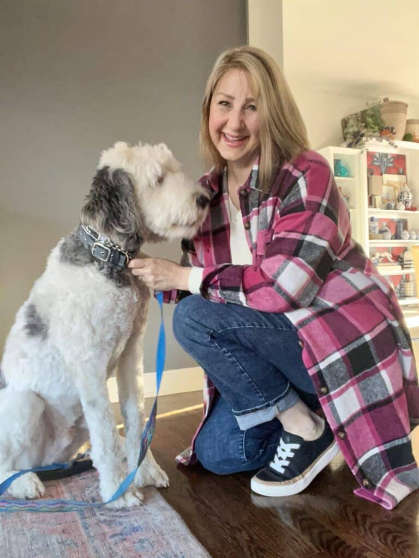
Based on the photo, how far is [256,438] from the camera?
1571 millimetres

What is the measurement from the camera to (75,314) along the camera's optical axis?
52.2 inches

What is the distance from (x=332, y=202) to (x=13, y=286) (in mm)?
1960

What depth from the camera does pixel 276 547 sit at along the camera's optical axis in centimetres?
111

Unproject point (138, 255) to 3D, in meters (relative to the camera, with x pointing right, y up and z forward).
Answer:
(-0.24, 0.08, 1.49)

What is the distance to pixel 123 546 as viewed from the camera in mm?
1138

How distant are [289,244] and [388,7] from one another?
452cm

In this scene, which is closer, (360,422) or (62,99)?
(360,422)

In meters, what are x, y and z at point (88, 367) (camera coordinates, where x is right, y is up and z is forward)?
(-0.37, -0.27, 1.34)

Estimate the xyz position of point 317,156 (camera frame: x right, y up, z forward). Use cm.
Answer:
(36, 41, 149)

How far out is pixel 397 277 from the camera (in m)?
6.88

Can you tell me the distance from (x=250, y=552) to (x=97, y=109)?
252 cm

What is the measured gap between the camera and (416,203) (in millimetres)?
7188

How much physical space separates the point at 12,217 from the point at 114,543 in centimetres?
199

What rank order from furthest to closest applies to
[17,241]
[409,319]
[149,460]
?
[409,319] > [17,241] > [149,460]

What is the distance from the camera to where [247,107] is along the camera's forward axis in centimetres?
158

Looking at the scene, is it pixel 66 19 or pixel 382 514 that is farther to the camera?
pixel 66 19

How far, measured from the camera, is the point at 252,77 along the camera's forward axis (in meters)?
1.53

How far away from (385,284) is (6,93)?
2333mm

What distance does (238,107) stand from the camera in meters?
1.56

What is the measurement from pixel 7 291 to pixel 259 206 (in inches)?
68.3

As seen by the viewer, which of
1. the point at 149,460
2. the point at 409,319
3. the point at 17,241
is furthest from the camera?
the point at 409,319

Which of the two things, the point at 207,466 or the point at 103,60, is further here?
the point at 103,60
